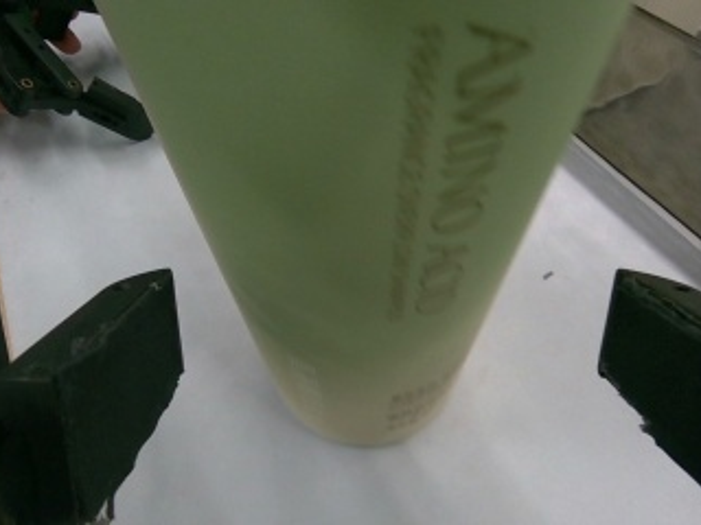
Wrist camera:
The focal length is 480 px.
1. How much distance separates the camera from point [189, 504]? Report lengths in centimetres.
About 17.4 cm from the camera.
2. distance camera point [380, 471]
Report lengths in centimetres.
Maybe 17.8 cm.
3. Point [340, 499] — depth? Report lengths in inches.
Depth: 6.8 in.
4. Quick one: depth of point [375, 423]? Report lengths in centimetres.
I'd say 15.3 cm.
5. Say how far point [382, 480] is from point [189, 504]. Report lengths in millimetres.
It's about 72 mm.
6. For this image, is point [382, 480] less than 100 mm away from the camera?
No.
